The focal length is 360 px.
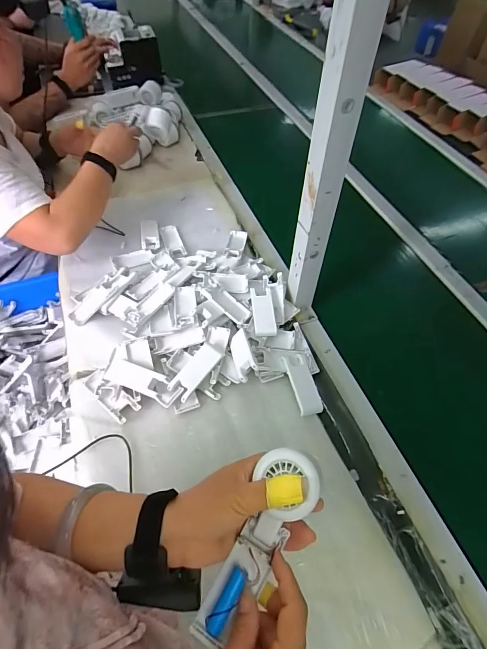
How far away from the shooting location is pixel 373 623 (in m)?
0.419

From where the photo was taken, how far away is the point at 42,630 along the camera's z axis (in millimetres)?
204

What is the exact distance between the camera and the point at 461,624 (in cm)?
42.9

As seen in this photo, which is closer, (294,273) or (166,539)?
(166,539)

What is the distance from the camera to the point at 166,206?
34.97 inches

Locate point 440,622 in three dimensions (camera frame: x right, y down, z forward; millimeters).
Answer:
(233, 353, 428)

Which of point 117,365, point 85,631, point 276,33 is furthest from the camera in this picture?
point 276,33

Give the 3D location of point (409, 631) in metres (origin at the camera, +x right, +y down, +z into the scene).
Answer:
(0.190, 0.351, 0.415)

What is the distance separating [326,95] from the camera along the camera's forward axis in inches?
16.63

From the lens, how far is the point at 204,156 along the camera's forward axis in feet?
3.413

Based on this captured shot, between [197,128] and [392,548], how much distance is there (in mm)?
1140

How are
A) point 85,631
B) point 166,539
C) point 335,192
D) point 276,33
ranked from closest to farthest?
1. point 85,631
2. point 166,539
3. point 335,192
4. point 276,33

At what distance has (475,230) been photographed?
1136mm

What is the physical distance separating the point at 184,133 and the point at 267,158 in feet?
1.298

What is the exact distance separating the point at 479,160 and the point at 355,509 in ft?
3.586

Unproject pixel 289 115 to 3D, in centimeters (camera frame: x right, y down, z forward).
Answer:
(15.7, -72.0, 124.5)

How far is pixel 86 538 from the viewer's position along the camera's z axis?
0.967 feet

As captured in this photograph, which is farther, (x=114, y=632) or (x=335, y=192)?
(x=335, y=192)

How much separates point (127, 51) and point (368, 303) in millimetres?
1129

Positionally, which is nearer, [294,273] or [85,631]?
[85,631]

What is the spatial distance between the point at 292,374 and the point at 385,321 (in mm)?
370

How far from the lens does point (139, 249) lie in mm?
778

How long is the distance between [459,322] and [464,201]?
0.501m
